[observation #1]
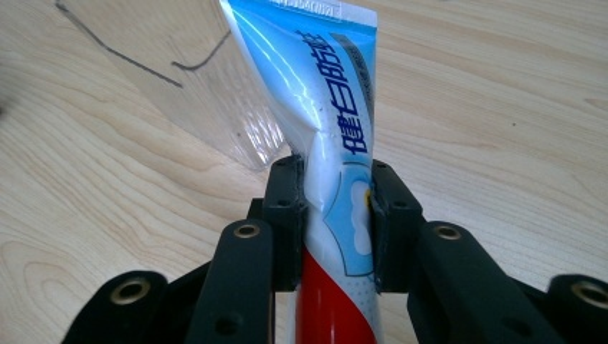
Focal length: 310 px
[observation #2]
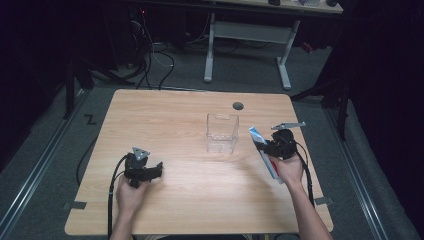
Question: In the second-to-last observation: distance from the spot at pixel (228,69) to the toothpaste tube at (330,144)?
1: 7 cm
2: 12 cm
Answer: 1: 7 cm

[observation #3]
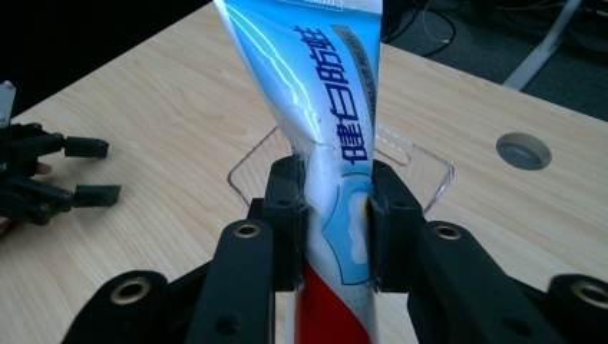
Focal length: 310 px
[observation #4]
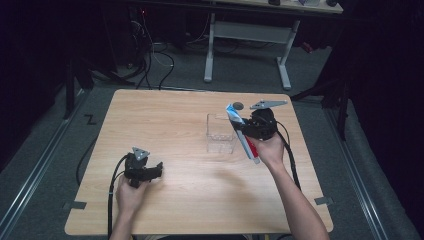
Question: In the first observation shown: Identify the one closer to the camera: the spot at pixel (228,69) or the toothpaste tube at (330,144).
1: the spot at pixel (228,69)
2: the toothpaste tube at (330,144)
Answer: 2: the toothpaste tube at (330,144)

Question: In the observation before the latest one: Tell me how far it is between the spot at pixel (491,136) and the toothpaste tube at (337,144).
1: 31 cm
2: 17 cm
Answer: 1: 31 cm

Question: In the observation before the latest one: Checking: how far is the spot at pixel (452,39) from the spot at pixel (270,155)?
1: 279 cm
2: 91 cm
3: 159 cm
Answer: 3: 159 cm

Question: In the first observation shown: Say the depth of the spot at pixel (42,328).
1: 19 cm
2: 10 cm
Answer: 1: 19 cm

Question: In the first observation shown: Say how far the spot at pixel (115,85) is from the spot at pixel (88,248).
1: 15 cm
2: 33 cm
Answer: 1: 15 cm

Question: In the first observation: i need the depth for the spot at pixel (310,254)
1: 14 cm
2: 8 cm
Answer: 2: 8 cm

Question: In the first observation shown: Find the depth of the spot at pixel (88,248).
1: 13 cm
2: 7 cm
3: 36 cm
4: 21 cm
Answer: 4: 21 cm

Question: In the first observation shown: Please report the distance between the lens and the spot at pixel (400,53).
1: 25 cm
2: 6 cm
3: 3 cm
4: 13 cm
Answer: 1: 25 cm

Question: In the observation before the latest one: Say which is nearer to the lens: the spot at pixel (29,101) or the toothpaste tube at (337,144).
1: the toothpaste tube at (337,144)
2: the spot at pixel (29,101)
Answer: 1: the toothpaste tube at (337,144)

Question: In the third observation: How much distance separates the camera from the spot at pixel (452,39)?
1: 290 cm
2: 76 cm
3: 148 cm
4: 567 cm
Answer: 3: 148 cm

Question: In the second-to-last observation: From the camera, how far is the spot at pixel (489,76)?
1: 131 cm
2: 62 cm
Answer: 1: 131 cm

